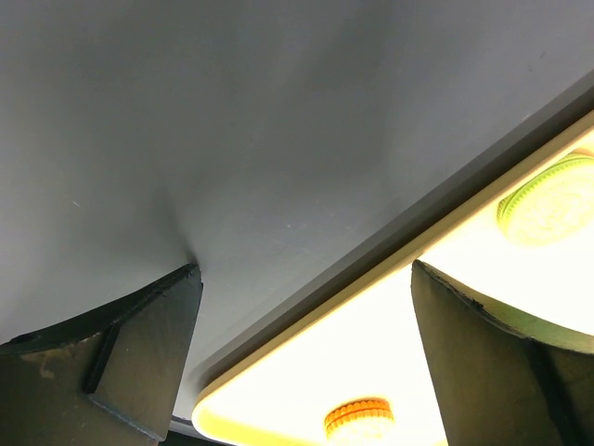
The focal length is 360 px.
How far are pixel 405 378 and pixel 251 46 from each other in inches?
8.28

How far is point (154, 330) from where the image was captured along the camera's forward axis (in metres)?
0.10

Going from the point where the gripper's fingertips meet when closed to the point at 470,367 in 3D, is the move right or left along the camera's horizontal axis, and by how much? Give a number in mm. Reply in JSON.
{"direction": "right", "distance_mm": 43}

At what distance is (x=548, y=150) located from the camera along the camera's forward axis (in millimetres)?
128

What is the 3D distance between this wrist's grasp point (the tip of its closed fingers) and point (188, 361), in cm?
8.8

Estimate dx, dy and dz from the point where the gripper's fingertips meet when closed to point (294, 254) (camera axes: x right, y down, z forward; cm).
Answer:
(-0.4, -0.6, 0.3)

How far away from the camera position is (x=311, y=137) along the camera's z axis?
0.400 feet

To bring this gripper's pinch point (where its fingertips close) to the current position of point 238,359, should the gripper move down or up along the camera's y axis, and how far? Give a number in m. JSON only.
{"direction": "down", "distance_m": 0.053}

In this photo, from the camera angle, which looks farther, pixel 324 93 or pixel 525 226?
pixel 525 226

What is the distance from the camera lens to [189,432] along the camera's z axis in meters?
0.25

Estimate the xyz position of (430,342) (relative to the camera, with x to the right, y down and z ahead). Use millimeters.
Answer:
(44, 41, 124)

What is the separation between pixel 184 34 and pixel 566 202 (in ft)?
0.50

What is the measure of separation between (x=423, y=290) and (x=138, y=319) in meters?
0.09

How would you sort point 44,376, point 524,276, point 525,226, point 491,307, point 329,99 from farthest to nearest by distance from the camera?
point 524,276
point 525,226
point 329,99
point 491,307
point 44,376

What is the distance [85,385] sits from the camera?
0.07m

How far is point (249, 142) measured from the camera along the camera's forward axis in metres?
0.12

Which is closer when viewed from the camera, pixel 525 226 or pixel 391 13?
pixel 391 13

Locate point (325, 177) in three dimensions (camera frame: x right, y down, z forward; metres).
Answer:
(0.009, -0.017, 0.133)

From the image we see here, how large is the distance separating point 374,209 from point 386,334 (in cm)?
8.3

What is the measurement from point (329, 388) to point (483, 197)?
5.83 inches

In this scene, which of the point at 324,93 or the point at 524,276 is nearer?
the point at 324,93

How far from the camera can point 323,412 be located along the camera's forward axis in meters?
0.24

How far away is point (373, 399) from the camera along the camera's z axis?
0.781 ft

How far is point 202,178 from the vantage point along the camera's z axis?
125 mm

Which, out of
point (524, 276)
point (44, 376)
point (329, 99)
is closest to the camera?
point (44, 376)

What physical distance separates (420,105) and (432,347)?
0.08 meters

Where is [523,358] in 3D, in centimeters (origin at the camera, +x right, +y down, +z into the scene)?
(4.4, 2.6, 7.0)
